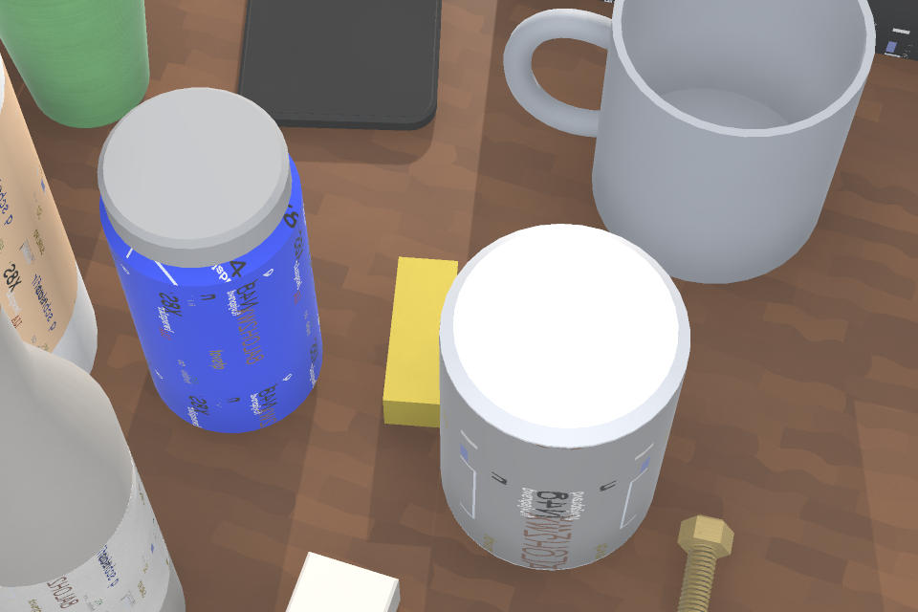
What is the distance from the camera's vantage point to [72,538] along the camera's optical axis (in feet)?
1.56

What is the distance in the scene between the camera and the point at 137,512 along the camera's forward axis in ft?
1.68

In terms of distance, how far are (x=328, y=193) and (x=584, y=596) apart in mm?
182

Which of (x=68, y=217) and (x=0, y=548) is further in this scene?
(x=68, y=217)

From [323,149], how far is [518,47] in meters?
0.10

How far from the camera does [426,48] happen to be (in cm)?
70.5

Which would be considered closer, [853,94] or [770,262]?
[853,94]

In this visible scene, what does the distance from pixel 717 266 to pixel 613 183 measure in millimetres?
48

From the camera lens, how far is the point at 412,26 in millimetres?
710

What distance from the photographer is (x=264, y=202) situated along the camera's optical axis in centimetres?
52.8

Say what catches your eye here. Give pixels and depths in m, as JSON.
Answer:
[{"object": "mug", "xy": [723, 77], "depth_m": 0.695}, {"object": "can", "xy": [557, 392], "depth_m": 0.523}]

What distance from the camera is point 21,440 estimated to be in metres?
0.45

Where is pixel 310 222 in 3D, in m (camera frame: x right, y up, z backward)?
(-0.055, 0.031, -0.678)

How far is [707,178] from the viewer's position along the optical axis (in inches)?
23.83

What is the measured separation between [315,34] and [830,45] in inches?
7.83

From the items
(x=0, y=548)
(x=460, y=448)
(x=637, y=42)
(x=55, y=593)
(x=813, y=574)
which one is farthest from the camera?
(x=637, y=42)

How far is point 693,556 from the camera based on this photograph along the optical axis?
604 mm

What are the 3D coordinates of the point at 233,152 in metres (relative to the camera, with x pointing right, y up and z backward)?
(-0.066, 0.045, -0.536)
